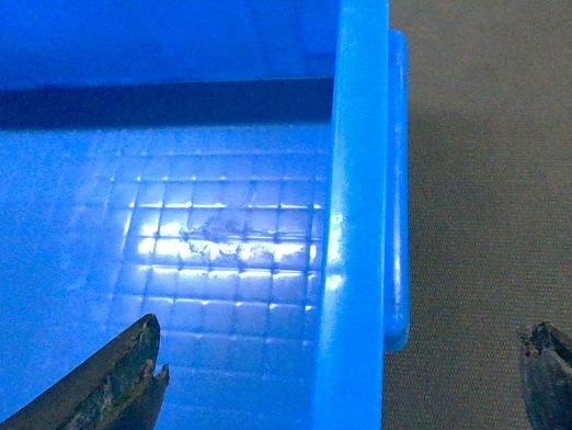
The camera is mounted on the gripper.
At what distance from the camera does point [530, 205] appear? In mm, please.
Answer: The distance between the lens and point [530, 205] is 272 mm.
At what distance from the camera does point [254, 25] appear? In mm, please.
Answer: The distance between the lens and point [254, 25] is 280 mm.
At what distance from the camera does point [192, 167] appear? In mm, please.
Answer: The distance between the lens and point [192, 167] is 316 mm.
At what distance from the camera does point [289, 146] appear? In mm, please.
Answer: The distance between the lens and point [289, 146] is 306 mm.
